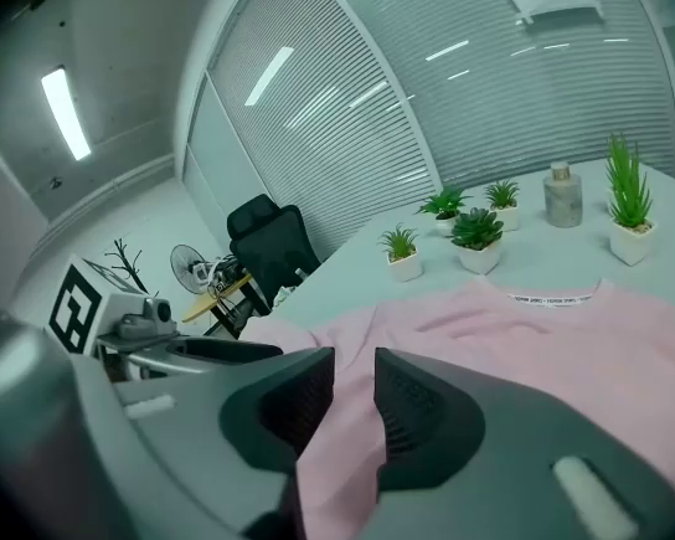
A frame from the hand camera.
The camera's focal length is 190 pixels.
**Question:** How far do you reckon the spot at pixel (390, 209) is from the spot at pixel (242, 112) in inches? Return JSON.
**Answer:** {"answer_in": 47.3}

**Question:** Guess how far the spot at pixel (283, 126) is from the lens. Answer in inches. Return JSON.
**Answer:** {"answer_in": 34.7}

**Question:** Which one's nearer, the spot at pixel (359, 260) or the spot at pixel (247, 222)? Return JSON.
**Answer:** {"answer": "spot at pixel (359, 260)"}

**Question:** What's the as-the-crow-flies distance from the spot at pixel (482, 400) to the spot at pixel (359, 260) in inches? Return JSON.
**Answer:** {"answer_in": 18.1}

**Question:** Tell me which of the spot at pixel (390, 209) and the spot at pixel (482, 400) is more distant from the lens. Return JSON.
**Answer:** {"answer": "spot at pixel (390, 209)"}

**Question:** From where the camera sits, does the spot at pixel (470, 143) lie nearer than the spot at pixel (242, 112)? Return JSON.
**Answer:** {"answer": true}

